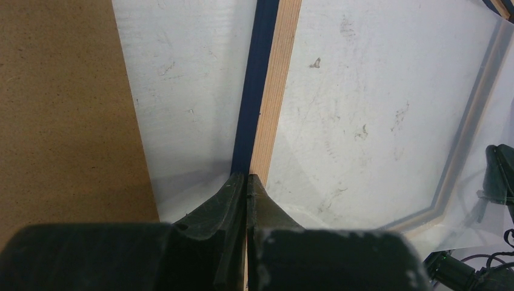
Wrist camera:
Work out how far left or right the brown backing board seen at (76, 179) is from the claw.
0.071 m left
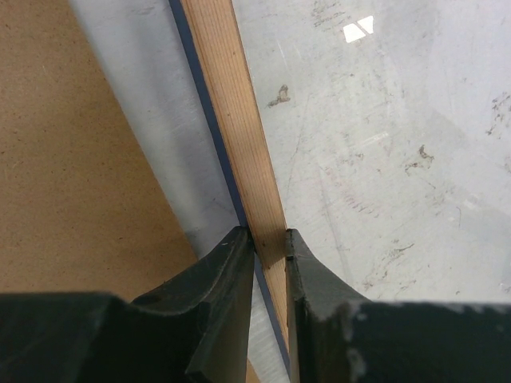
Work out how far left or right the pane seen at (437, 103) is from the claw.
0.089 m right
